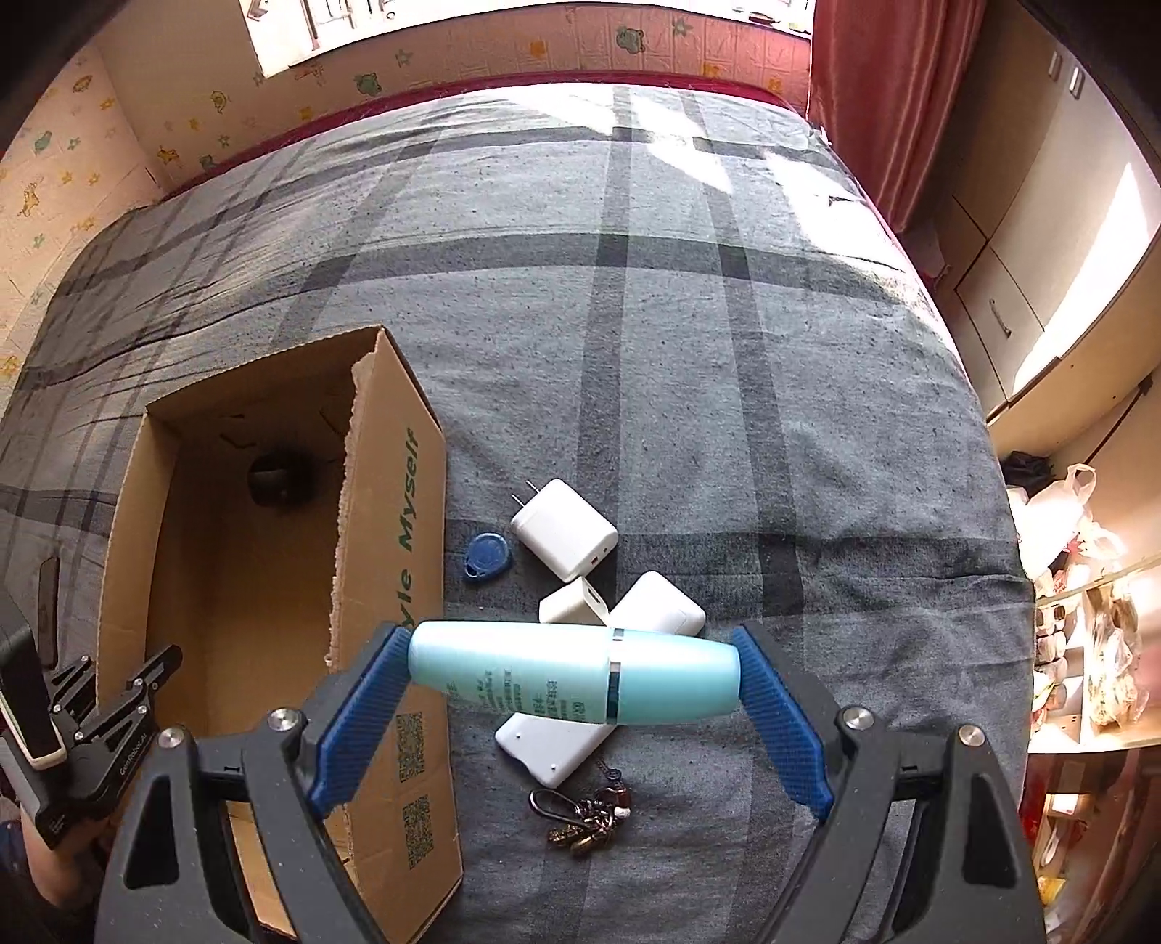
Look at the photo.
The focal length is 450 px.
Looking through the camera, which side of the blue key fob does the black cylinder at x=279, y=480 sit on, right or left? left
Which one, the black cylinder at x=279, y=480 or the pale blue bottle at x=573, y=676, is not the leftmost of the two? the pale blue bottle
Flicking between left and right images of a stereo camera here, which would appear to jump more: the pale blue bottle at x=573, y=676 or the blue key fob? the pale blue bottle
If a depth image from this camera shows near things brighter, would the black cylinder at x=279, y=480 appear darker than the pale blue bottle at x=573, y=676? yes
